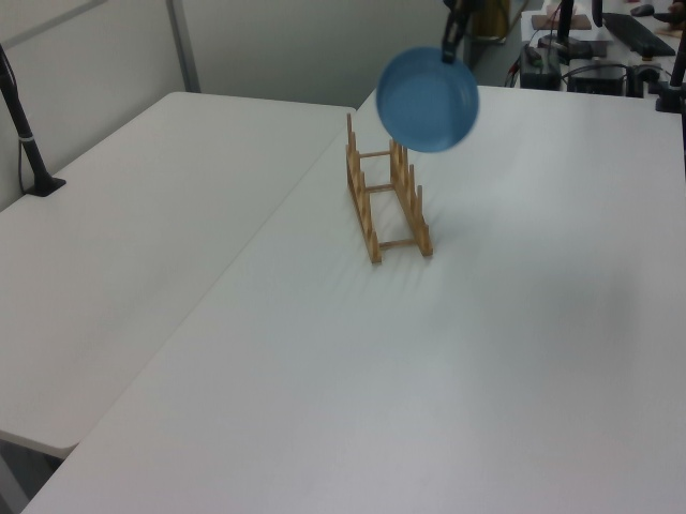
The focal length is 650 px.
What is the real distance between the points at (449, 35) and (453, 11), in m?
0.040
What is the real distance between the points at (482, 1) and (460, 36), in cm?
8.0
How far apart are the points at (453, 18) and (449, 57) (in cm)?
10.1
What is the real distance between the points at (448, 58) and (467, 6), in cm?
13.0
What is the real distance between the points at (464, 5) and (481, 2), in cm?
3.0
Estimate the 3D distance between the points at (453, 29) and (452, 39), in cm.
1.6
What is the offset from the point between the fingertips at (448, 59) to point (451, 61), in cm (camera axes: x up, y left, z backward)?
-0.7, -0.4, 1.0
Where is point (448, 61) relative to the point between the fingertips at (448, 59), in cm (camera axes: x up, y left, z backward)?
-0.9, 0.3, 1.6
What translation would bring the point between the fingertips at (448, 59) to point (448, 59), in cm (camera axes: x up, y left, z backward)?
-0.5, 0.3, 1.8
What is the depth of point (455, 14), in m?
1.088
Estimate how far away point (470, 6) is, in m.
1.072
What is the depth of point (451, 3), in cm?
107.7
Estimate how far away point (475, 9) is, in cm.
107.8
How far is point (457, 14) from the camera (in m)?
1.086
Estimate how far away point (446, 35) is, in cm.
110.7
